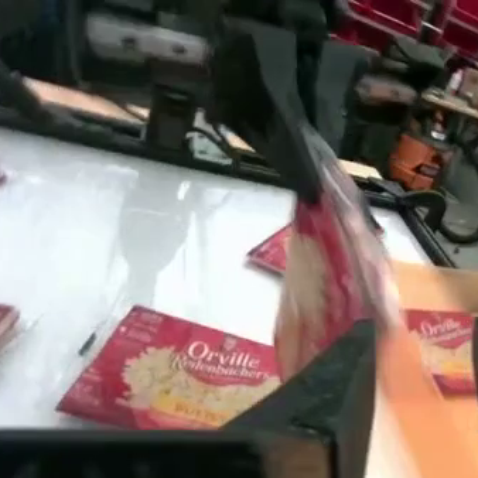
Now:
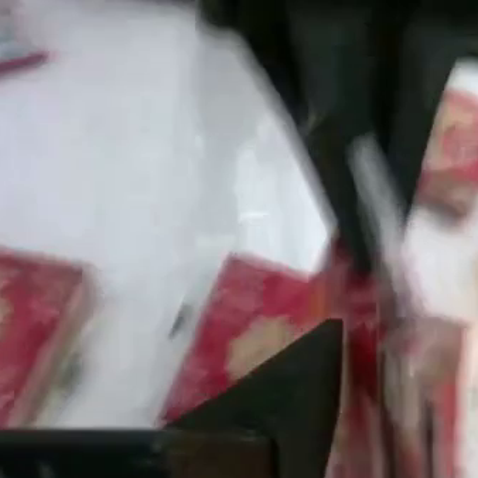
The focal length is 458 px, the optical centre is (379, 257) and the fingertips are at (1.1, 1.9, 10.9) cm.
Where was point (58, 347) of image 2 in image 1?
out of view
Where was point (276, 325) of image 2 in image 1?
[166, 351]
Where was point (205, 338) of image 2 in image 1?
[108, 357]
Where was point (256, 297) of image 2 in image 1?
[153, 333]
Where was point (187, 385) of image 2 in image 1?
[85, 386]
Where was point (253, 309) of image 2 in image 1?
[149, 340]
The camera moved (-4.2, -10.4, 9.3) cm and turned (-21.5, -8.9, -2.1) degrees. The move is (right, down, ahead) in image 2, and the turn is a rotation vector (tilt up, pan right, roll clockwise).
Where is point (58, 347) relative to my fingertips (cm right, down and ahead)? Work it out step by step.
In image 1: out of view, so can't triangulate
Depth ≈ 21.6 cm
Right of the camera ≈ -15.3 cm
Down from the camera ≈ 4.3 cm
Offset = (right, down, depth) − fingertips = (-15.3, 4.3, 21.6) − (1.1, 1.9, 10.9) = (-16.4, 2.4, 10.7) cm
Is that point where the fingertips would close? no
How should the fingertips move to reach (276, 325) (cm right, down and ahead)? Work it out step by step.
In image 1: (166, 351)
Lens distortion: small
Corrected for the turn = (166, 351) rotated by (21.5, 8.9, 2.1) degrees = (248, 170)
Parallax in y = 170 − 325 = -155 px
Pixels from centre = 170 − 257 = -87 px
Depth = (focal length × move down − pixels from centre × move ahead) / parallax = (458 × (-10.4) − (-87) × 9.3) / (-155) = (-4763.2 − (-809.1)) / (-155) = -3954.1 / (-155) = 25.5 cm
Right of the camera = (x − centre x) × depth / focal length = (276 − 379) × 25.5 / 458 = -5.7 cm
Down from the camera = (y − centre y) × depth / focal length = (325 − 257) × 25.5 / 458 = 3.8 cm
Offset = (right, down, depth) − fingertips = (-5.7, 3.8, 25.5) − (1.1, 1.9, 10.9) = (-6.8, 1.9, 14.6) cm
Is that point where the fingertips would close? no
